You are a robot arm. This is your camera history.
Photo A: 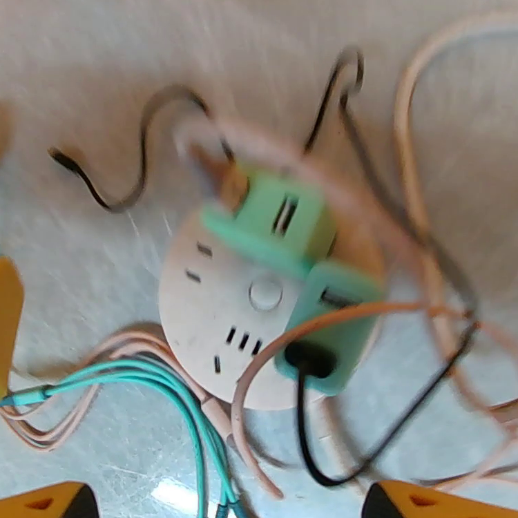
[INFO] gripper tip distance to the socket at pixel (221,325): 11.3 cm.
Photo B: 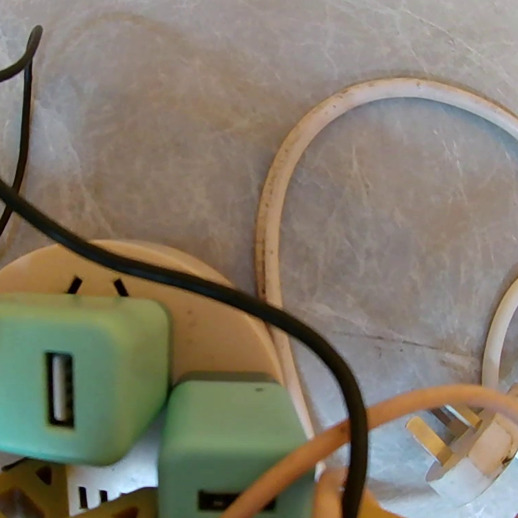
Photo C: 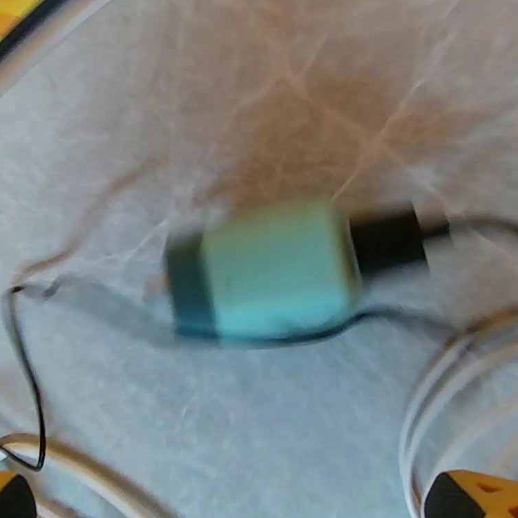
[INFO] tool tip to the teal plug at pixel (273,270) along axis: 3.1 cm.
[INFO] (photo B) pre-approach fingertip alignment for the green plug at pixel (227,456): 0.1 cm left / 2.9 cm up.
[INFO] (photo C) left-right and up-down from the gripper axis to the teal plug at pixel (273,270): 0.9 cm right / 3.7 cm up.
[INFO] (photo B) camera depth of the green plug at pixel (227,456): 6.5 cm.
